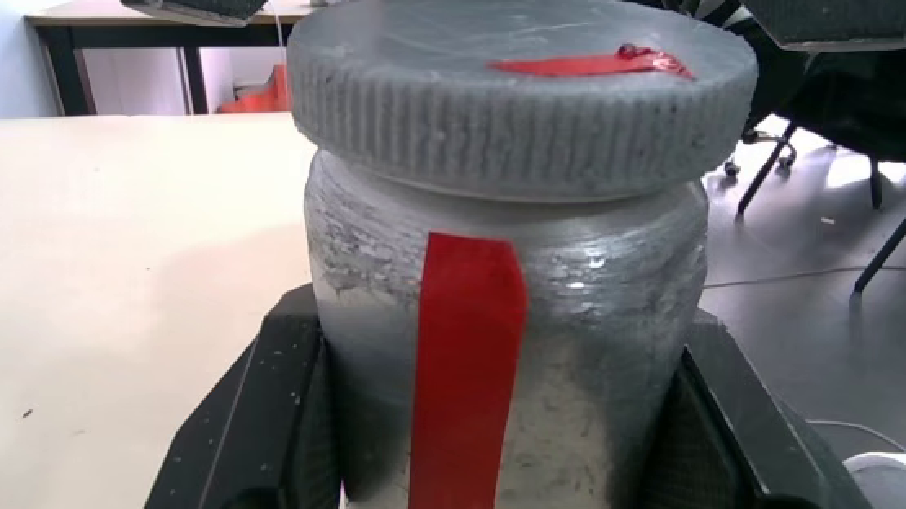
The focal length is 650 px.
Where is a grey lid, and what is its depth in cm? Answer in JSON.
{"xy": [457, 136], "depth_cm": 5.3}
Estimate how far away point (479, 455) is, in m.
0.065
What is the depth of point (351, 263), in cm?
6.3
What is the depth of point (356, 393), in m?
0.070
